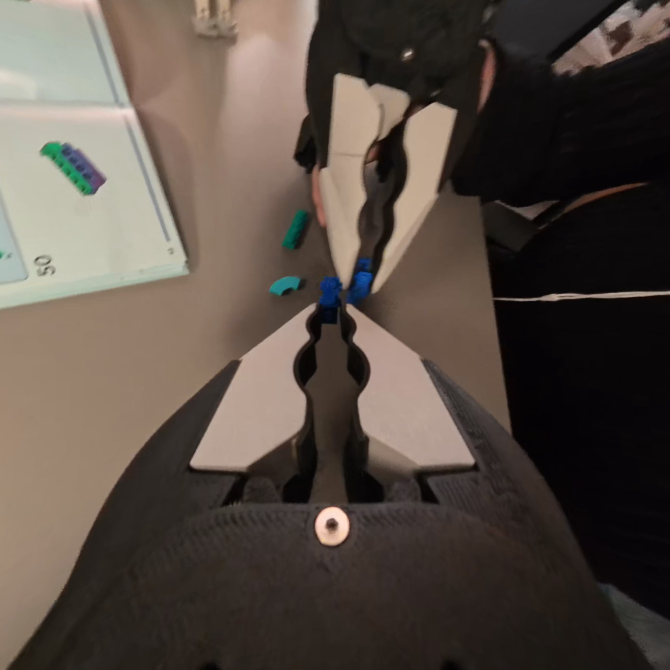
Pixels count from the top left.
Guess how far pixel [38, 476] is from the lens. I need it in cm. Number only.
Answer: 11.7
How far is pixel [450, 180] from where the picture was taken? I need it in cm. Number only.
Answer: 27.6
is pixel [613, 492] more distant from the lens than pixel [310, 104]
Return a boolean.
Answer: true
Depth of pixel [183, 339] from the viewer? I need it in cm. Number only.
Answer: 15.3
Which is the more faraway one, pixel [533, 480] or pixel [173, 387]?
Answer: pixel [173, 387]
Pixel [310, 104] to pixel [613, 492], how far? I need it in cm. Number only.
Answer: 27.4
